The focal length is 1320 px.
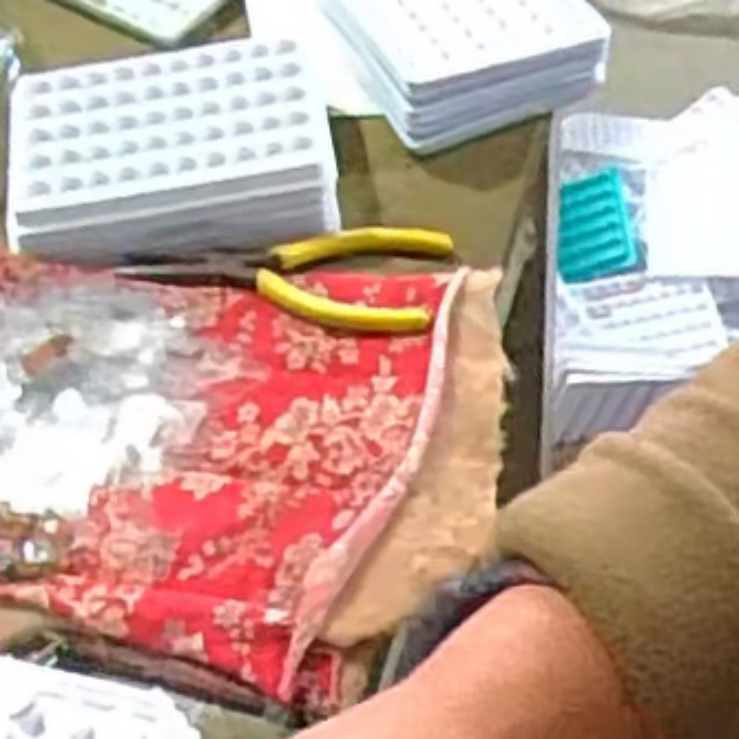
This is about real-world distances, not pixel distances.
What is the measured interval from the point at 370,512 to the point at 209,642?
66 millimetres

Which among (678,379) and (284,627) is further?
(678,379)

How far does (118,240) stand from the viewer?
518 millimetres

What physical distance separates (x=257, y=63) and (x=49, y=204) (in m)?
0.107

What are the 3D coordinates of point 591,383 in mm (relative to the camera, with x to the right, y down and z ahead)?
(156, 10, 926)

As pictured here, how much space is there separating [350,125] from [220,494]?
0.211 metres

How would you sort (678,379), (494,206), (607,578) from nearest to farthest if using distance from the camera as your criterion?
(607,578) → (494,206) → (678,379)

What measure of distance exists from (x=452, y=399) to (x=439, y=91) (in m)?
0.146

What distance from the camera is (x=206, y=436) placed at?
460 millimetres

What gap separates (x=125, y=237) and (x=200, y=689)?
0.191 metres

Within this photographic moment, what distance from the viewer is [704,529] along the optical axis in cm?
27.5

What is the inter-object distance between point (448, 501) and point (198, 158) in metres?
0.181

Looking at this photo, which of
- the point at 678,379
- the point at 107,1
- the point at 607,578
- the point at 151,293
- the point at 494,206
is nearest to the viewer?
the point at 607,578

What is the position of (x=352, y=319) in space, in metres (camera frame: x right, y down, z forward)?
(-0.006, -0.018, 0.484)

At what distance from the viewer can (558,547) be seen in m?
0.280

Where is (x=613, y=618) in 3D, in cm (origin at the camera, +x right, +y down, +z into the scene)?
(5.0, 5.1, 26.9)

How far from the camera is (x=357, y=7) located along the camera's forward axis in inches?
22.93

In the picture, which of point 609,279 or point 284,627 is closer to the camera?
point 284,627

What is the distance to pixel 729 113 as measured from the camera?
3.683 feet

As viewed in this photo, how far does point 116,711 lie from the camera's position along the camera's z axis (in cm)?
37.8

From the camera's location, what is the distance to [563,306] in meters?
0.986

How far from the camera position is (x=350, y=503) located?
435mm
